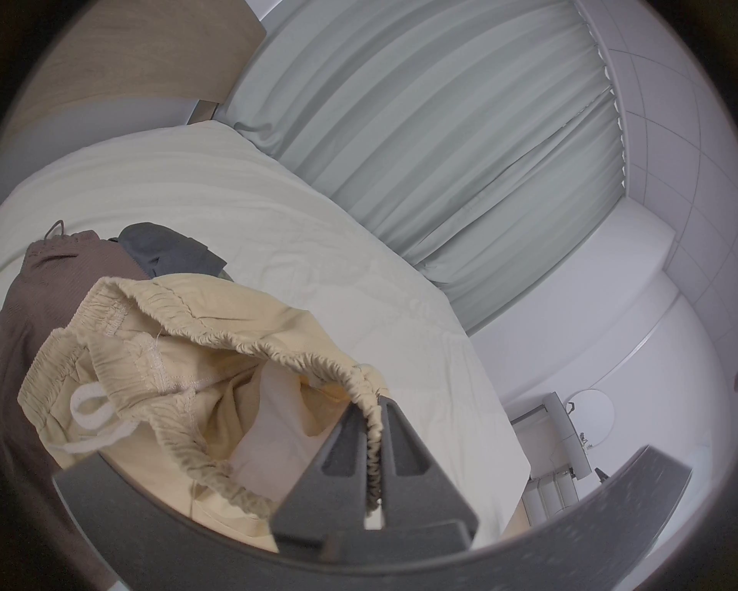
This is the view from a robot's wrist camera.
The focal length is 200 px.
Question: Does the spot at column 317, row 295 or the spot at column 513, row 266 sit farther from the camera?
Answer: the spot at column 513, row 266

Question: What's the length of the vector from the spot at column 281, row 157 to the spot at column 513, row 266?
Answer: about 191.7cm

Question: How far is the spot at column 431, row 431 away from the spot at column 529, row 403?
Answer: about 239.7cm

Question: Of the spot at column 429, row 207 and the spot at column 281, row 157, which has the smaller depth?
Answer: the spot at column 281, row 157

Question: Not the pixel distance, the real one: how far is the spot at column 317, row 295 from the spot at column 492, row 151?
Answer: about 131.0cm

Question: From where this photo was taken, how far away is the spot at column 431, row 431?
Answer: about 39.3cm

